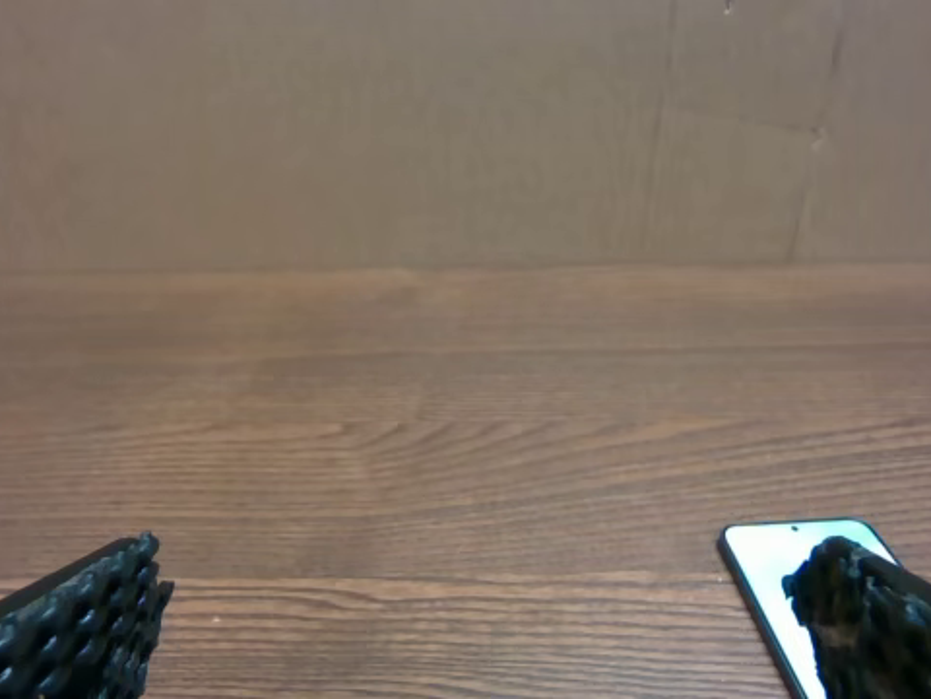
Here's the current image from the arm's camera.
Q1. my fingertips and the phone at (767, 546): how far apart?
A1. 26.3 centimetres.

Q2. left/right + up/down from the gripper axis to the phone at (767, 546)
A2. Right by 14.8 centimetres, then down by 14.6 centimetres.

